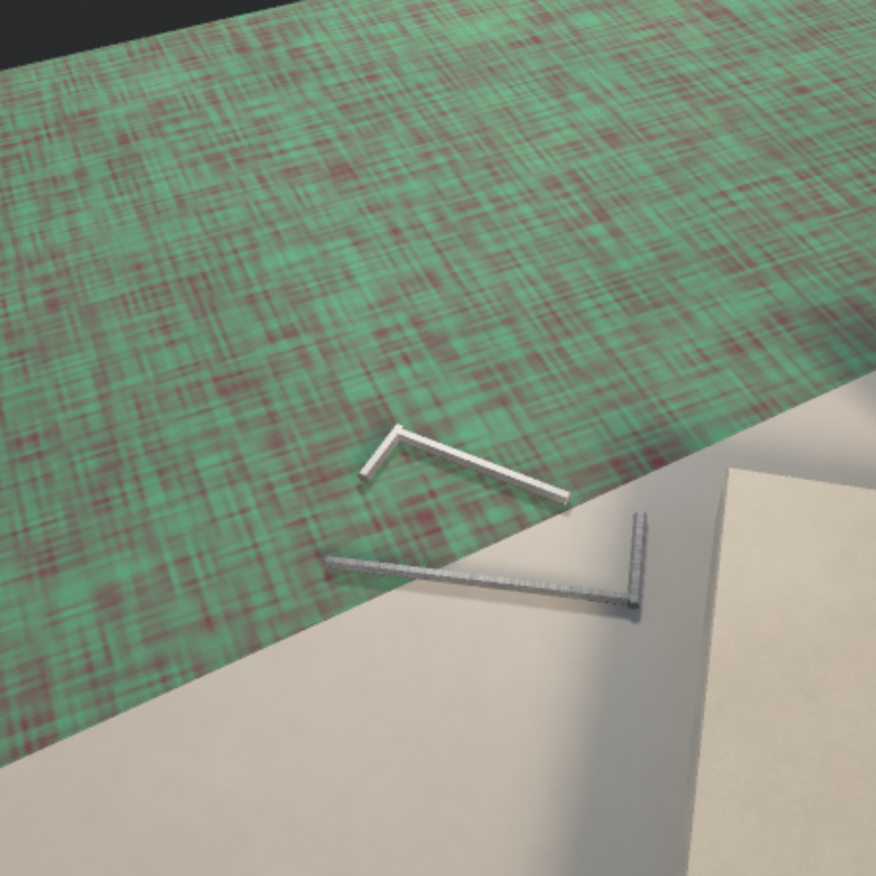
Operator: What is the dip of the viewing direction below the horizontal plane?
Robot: Approximately 47°.
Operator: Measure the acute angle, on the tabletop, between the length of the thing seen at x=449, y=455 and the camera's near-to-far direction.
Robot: Approximately 59°.
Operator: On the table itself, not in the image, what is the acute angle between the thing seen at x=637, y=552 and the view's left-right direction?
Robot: Approximately 10°.
